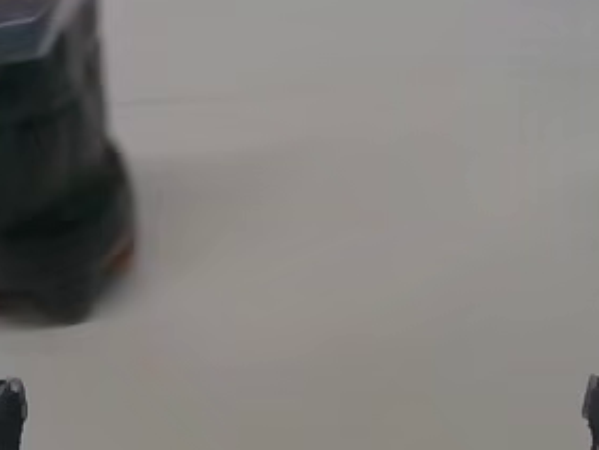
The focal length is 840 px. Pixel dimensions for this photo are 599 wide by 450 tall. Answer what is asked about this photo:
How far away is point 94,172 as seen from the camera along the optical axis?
222 millimetres

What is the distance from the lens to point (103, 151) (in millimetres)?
227

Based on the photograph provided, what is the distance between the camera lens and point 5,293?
223 mm

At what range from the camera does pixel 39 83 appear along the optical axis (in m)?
0.193

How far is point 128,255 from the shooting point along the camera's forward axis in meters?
0.243

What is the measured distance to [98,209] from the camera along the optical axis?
223mm

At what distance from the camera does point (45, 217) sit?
0.695 ft

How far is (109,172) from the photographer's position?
0.756 feet

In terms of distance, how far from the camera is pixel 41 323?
0.224 meters
